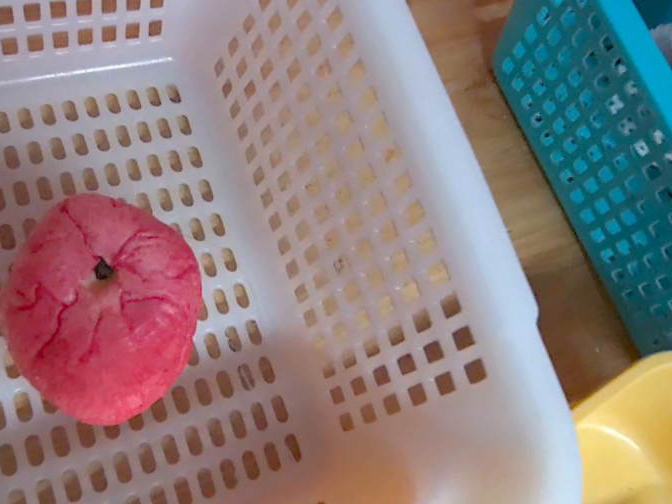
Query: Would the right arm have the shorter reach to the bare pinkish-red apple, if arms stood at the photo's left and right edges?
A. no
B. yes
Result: A. no
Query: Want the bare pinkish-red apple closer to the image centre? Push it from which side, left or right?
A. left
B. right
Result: A. left
